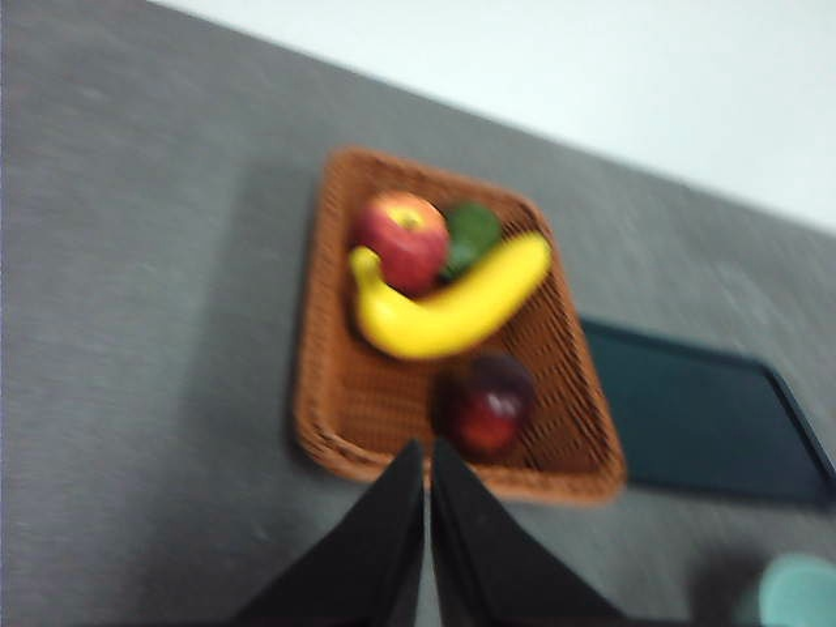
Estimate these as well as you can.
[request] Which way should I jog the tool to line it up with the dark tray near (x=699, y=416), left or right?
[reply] right
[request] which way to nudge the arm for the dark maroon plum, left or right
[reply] right
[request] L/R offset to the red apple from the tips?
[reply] 1.9 cm to the left
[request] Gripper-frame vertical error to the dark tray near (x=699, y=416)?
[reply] 18.6 cm down
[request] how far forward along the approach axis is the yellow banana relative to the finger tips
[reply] 26.7 cm
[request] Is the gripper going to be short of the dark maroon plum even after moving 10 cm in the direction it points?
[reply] yep
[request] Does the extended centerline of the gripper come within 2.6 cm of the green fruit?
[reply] nope
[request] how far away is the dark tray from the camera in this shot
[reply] 50.4 cm
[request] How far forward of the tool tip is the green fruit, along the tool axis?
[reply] 34.0 cm
